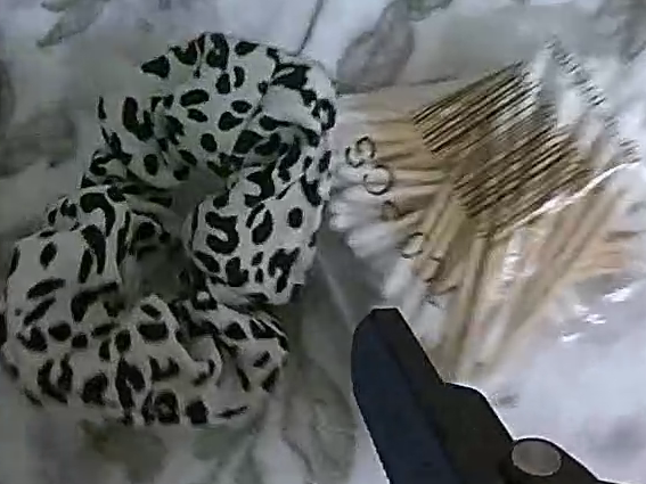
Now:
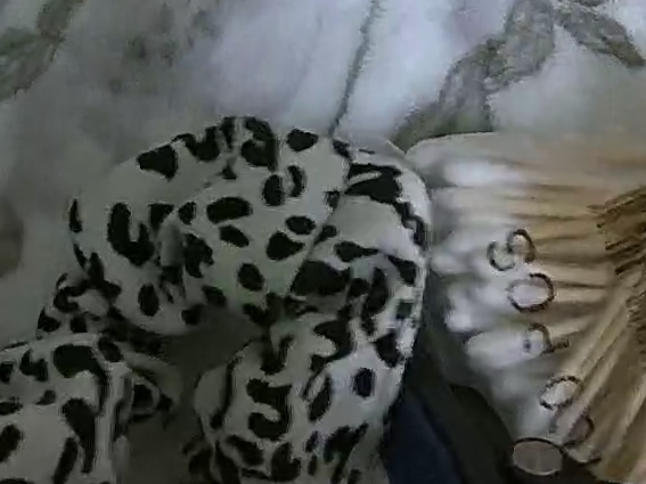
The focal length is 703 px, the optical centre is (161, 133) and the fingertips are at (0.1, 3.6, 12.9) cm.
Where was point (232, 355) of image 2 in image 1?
[202, 198]
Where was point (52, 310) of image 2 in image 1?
[90, 174]
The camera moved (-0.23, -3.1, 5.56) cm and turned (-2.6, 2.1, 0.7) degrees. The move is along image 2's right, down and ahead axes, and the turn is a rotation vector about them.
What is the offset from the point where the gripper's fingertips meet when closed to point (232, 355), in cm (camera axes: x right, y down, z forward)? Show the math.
Match in image 1: (202, 198)
Lens distortion: small
With the camera's turn undone = (202, 198) rotated by (2.6, -2.1, -0.7) degrees = (177, 166)
Shift in y = 166 − 355 = -189 px
Pixels from centre = 166 − 133 = 33 px
Depth = (focal length × move down − pixels from centre × move ahead) ÷ shift = (703 × (-3.1) − 33 × 5.56) ÷ (-189) = (-2179.3 − 183.48) ÷ (-189) = -2362.78 ÷ (-189) = 12.5 cm
Right of the camera ≈ 1.3 cm
Down from the camera ≈ 4.1 cm
Offset = (right, down, depth) − fingertips = (1.3, 4.1, 12.5) − (0.1, 3.6, 12.9) = (1.2, 0.5, -0.4) cm
Would the fingertips close on that exact spot? yes
